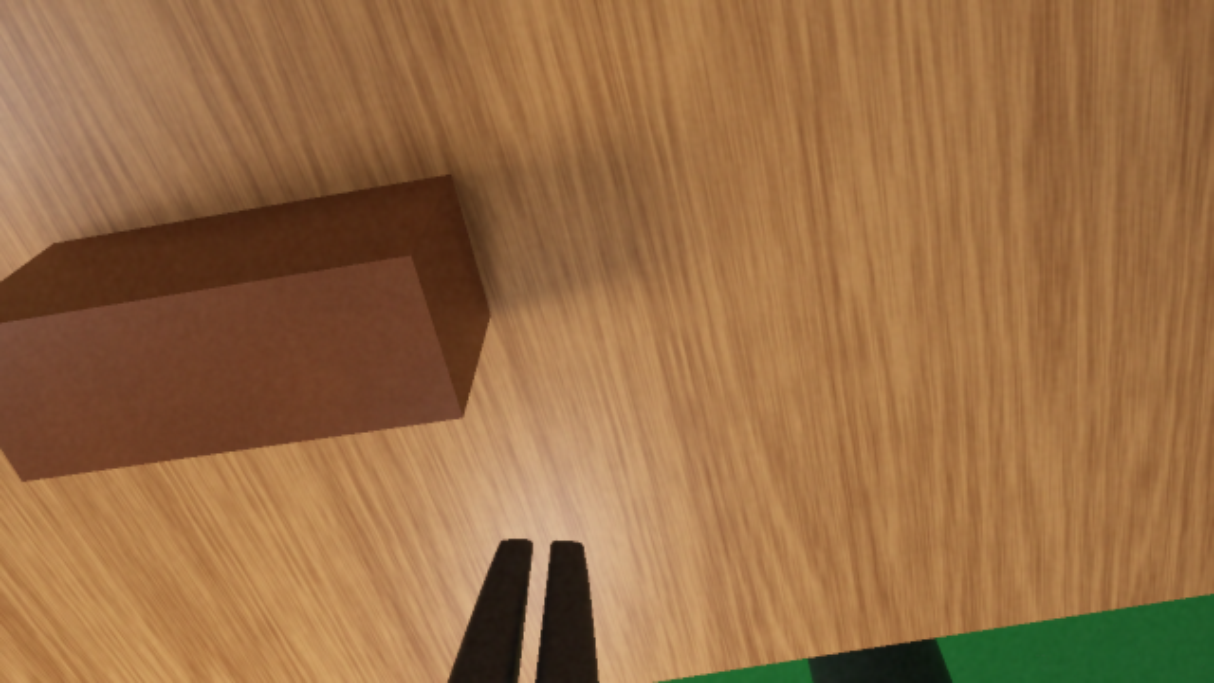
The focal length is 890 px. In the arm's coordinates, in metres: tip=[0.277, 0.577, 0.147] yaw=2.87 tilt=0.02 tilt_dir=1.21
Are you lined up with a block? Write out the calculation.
Block: at (241, 331)
Spot straight below the gripper: (571, 276)
Error right in the picture ≈ -0.075 m
Error up in the picture ≈ 0.009 m (measured parallel to the ground, though from here the point appears below the landing spot)
Picture right, in the arm's axes = (cos(yaw), sin(yaw)) = (cos(2.87), sin(2.87)) = (-0.963, 0.268)
Picture up, in the arm's axes = (-sin(yaw), cos(yaw)) = (-0.268, -0.963)
Move = error right × picture right + error up × picture up = -0.075 × (-0.963, 0.268) + 0.009 × (-0.268, -0.963) = (0.070, -0.029) m
Target = tip + move = (0.277, 0.577) + (0.070, -0.029) = (0.347, 0.548) m
Length of the move = √(0.070² + (-0.029)²) = 0.076 m
Lined up (within 0.02 m)? 0.076 ≥ 0.02, so no
